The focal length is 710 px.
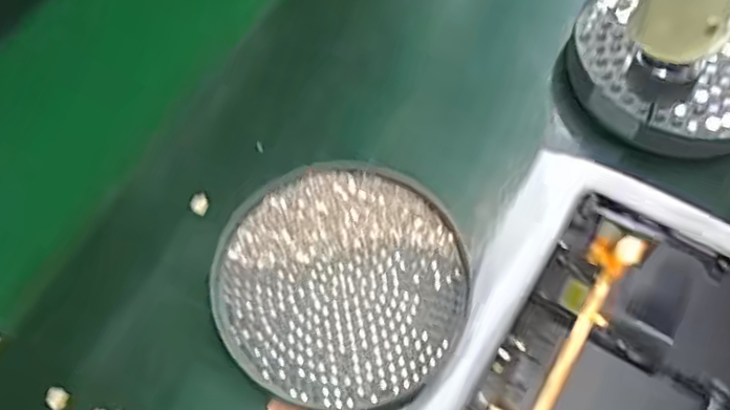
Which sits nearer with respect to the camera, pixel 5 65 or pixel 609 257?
pixel 609 257

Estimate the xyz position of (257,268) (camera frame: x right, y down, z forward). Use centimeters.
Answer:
(-5.0, 3.0, 33.0)

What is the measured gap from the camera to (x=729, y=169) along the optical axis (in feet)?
1.18

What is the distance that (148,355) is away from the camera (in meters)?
0.32

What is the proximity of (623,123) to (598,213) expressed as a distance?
5.7 centimetres

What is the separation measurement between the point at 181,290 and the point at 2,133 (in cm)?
21.0

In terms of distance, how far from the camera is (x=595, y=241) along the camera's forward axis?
339mm

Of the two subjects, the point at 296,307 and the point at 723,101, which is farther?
the point at 723,101

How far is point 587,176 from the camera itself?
35.3 centimetres

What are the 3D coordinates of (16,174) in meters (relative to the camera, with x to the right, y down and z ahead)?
(-0.222, -0.019, 0.452)

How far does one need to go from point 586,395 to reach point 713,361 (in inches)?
2.30

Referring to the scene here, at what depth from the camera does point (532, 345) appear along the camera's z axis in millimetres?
320

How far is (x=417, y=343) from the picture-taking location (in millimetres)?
316

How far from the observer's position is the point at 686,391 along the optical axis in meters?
0.31

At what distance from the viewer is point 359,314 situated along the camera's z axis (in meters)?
0.32

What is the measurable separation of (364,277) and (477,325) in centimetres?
5.5

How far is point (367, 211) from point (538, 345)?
0.324ft

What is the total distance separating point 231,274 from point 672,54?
0.20 metres

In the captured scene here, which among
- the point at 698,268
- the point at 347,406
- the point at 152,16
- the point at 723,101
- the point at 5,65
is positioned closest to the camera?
the point at 347,406

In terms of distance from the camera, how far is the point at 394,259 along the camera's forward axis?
1.093ft

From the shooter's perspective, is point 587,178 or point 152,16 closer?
point 587,178

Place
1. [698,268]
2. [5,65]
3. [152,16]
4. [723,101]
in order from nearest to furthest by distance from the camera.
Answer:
[698,268]
[723,101]
[5,65]
[152,16]

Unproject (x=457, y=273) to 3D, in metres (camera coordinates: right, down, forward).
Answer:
(0.043, 0.031, 0.330)
